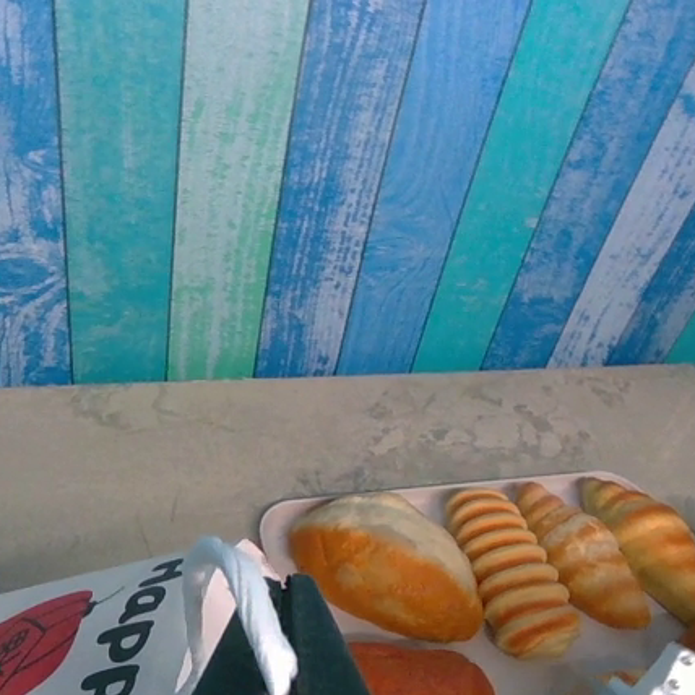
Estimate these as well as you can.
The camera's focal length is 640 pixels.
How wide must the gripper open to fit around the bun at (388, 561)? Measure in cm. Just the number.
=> 8.7
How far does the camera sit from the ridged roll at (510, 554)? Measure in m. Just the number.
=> 0.483
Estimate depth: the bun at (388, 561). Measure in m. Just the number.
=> 0.441
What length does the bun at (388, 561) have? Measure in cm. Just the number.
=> 14.6
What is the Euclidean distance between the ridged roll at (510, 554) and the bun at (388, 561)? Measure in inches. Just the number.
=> 4.3
